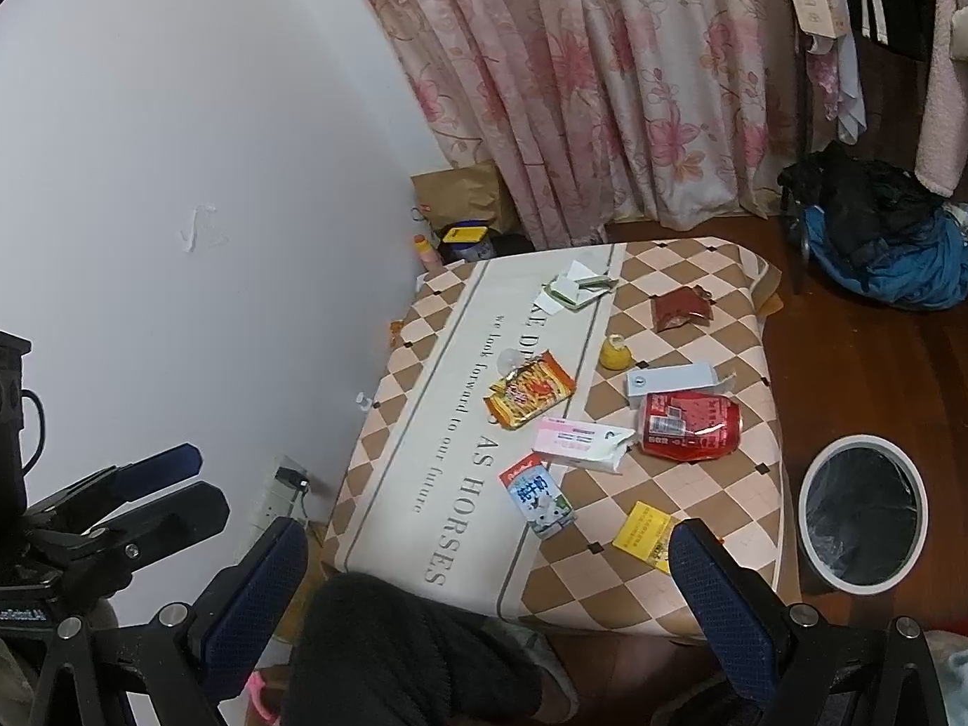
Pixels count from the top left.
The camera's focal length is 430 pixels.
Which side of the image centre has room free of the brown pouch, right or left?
Left.

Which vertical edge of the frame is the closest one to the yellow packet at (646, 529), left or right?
Right.

